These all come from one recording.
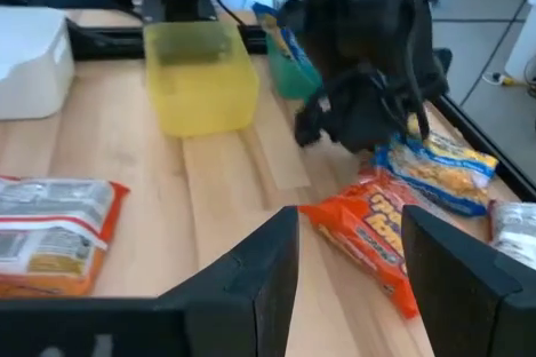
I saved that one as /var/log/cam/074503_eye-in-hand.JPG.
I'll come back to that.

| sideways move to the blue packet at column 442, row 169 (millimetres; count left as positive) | -134 |
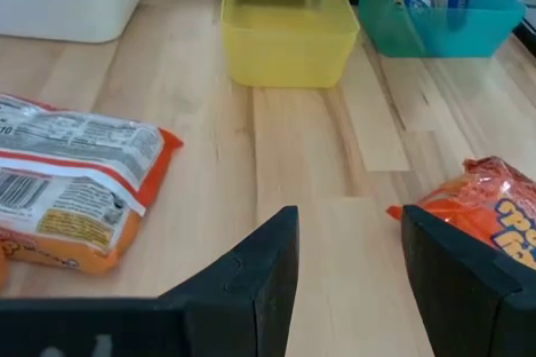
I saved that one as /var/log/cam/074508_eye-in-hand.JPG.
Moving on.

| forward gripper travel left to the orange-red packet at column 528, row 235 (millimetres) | 116 |
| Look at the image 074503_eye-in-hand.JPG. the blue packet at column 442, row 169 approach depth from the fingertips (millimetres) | 308 |
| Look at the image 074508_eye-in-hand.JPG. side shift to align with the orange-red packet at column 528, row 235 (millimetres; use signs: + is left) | -129 |
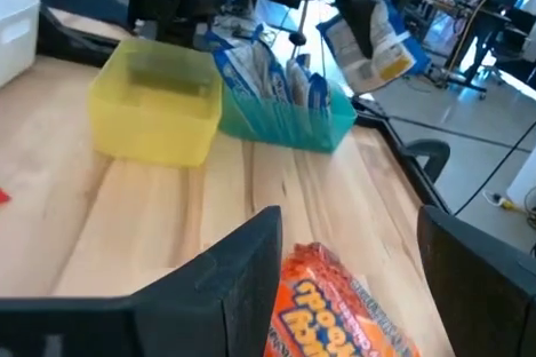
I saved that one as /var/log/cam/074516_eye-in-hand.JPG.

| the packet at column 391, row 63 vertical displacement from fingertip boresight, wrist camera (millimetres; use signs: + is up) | 6 |
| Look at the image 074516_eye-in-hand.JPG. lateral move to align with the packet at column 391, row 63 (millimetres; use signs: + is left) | -69 |
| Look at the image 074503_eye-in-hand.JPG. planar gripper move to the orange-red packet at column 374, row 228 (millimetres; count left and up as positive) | -39, -129 |
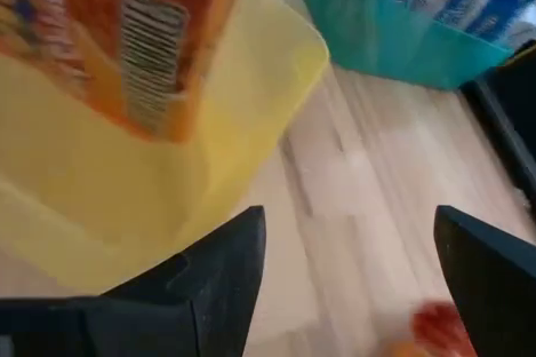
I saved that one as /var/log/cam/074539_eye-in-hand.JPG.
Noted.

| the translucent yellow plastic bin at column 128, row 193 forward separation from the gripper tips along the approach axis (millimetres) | 39 |
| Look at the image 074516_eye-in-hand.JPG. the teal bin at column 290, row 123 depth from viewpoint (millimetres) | 485 |
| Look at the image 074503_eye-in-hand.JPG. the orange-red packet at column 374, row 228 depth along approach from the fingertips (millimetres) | 203 |
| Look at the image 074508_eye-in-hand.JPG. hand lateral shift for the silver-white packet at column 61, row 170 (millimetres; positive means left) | 172 |
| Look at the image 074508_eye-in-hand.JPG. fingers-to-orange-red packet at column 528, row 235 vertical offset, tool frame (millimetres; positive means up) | -81 |
